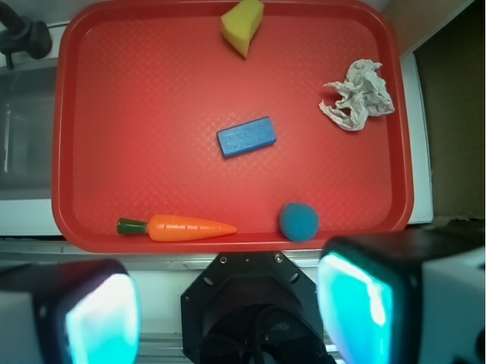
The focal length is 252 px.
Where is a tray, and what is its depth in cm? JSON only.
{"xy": [152, 114], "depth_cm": 28.5}
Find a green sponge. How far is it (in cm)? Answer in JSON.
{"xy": [243, 25], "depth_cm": 27.0}
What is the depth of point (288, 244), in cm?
26.1
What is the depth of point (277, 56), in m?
0.29
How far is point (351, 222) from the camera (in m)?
0.28
